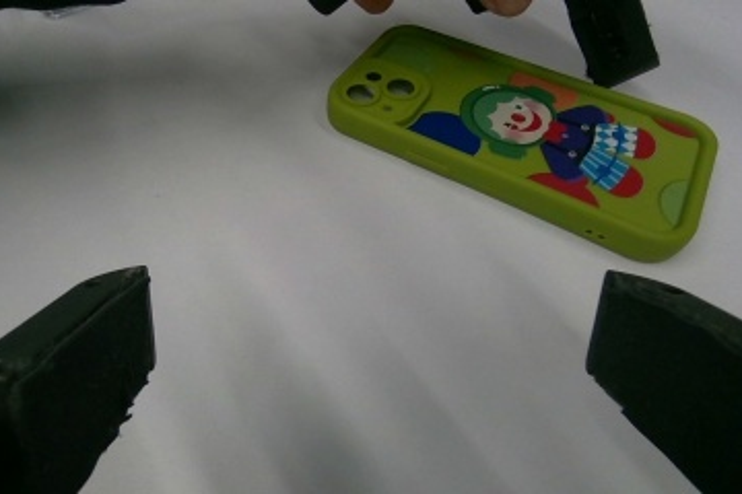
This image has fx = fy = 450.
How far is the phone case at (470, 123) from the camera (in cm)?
17.6
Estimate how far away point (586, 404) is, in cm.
13.6
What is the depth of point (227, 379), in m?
0.14
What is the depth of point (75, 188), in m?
0.19
